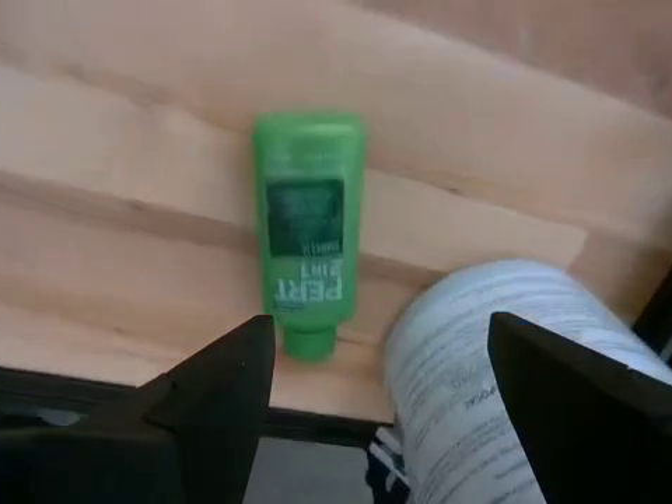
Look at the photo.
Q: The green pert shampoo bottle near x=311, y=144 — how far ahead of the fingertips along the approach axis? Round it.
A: 0.06 metres.
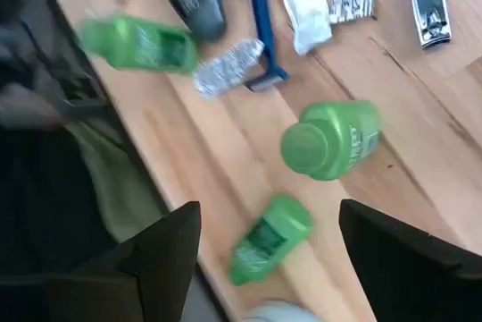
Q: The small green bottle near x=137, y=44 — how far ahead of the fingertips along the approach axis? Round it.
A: 0.13 metres.
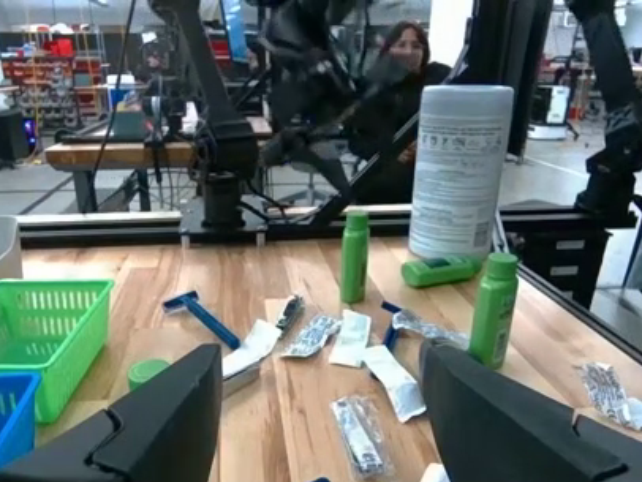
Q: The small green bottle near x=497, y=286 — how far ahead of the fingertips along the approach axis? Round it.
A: 0.28 metres.
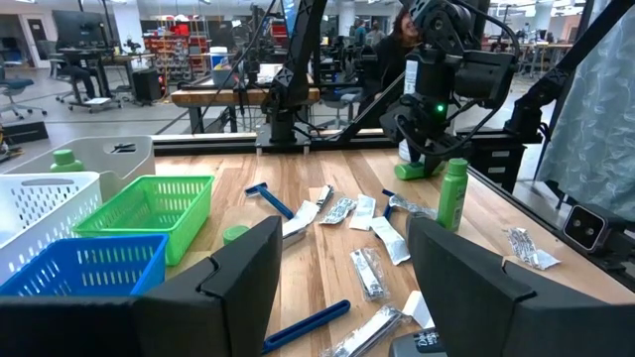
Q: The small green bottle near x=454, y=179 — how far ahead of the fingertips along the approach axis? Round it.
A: 0.28 metres.
